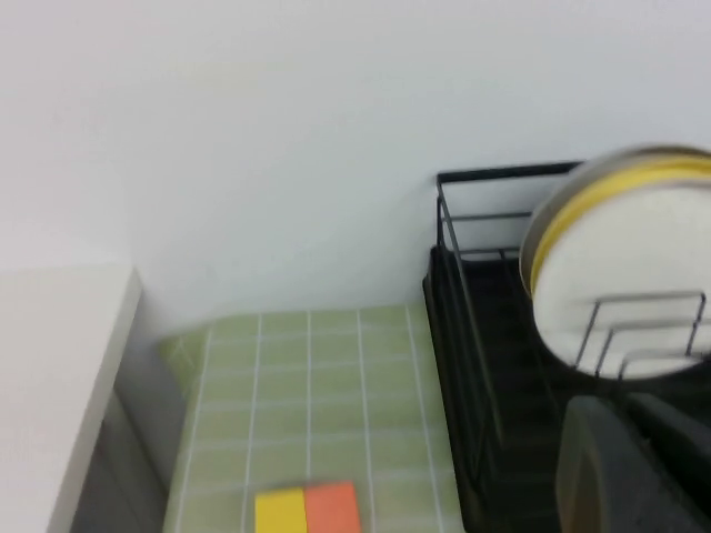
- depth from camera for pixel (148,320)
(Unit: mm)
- 731 mm
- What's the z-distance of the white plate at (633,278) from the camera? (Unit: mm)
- 530 mm
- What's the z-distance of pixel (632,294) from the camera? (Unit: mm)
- 538 mm
